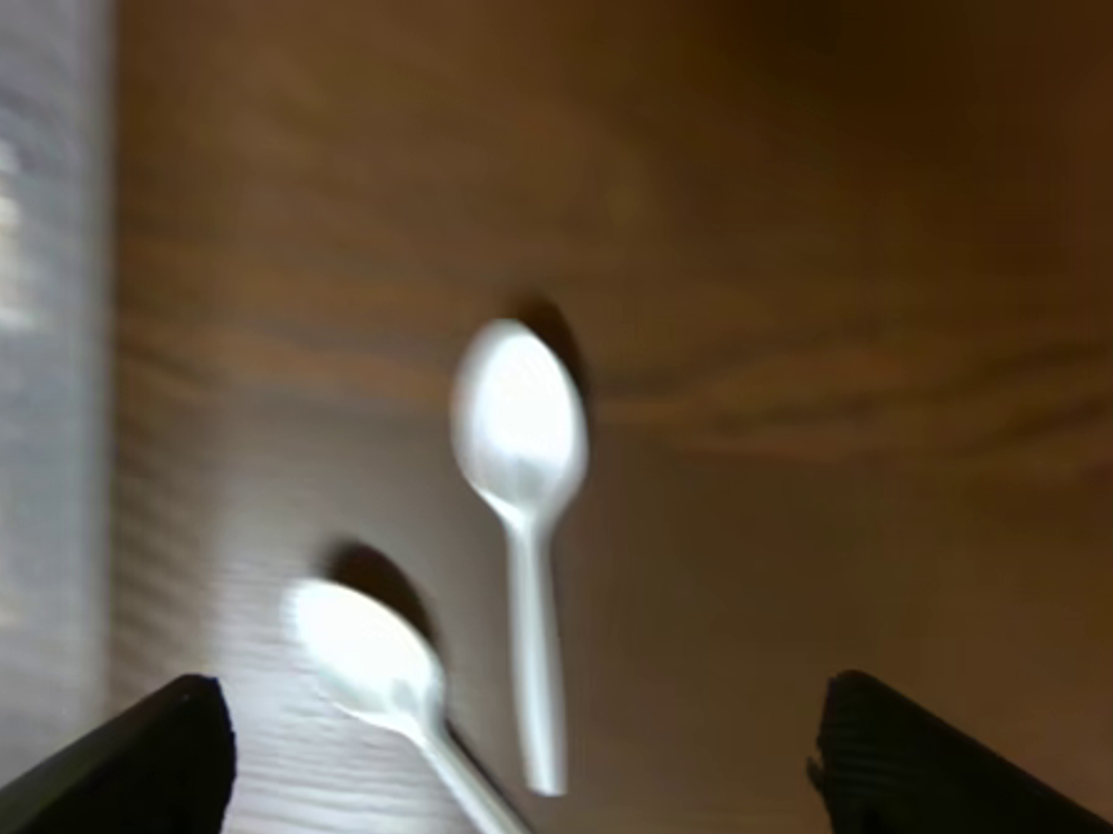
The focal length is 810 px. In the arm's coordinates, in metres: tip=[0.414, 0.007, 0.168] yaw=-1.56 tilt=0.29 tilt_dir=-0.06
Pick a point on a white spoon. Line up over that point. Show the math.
White spoon: at (521, 446)
Spot straight below the gripper: (501, 476)
Offset right in the picture: about 0.007 m
Offset up in the picture: about 0.011 m
Picture right, in the arm's axes = (cos(yaw), sin(yaw)) = (cos(-1.56), sin(-1.56)) = (0.011, -1.000)
Picture up, in the arm's axes = (-sin(yaw), cos(yaw)) = (1.000, 0.011)
Move = offset right * picture right + offset up * picture up = 0.007 * (0.011, -1.000) + 0.011 * (1.000, 0.011) = (0.011, -0.007) m
Target = tip + move = (0.414, 0.007) + (0.011, -0.007) = (0.425, 0.000) m
Length of the move = sqrt(0.011^2 + (-0.007)^2) = 0.013 m
Already lined up (within 0.02 m)? 0.013 < 0.02, so yes
